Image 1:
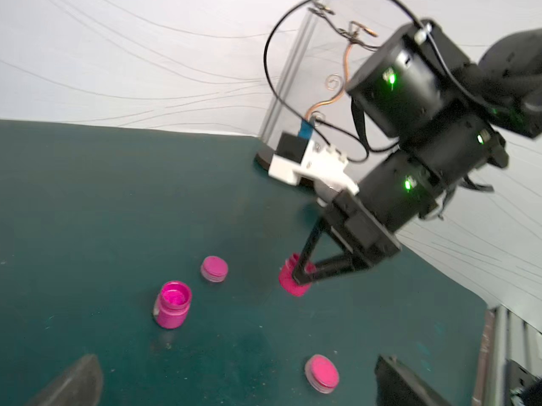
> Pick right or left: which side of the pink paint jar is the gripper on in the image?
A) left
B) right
B) right
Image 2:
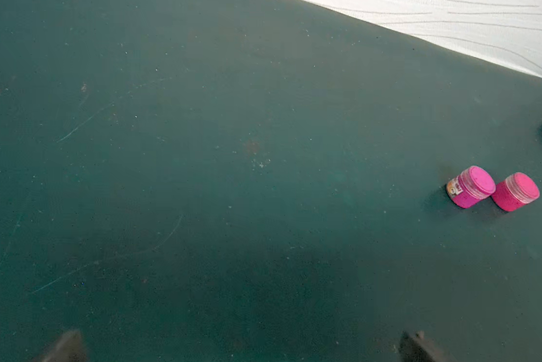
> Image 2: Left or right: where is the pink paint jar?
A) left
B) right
B) right
